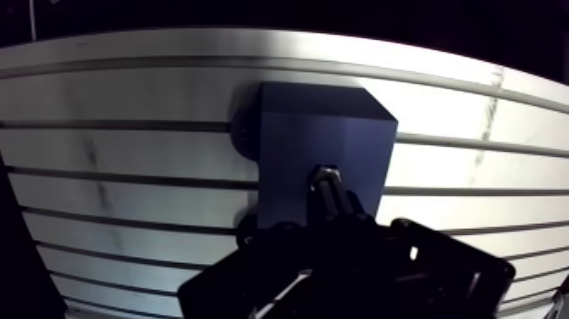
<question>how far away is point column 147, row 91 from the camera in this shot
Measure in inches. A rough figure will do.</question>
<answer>About 9 in.</answer>
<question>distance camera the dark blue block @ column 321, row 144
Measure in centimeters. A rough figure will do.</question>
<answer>Close to 17 cm.</answer>
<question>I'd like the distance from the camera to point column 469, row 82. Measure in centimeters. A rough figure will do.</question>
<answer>It's roughly 23 cm from the lens.</answer>
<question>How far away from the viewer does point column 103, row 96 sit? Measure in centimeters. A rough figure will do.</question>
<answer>23 cm, roughly.</answer>
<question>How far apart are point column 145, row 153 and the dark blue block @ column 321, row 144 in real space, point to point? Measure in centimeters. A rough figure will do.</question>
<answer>They're about 15 cm apart.</answer>
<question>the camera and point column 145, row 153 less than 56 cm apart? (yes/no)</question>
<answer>yes</answer>
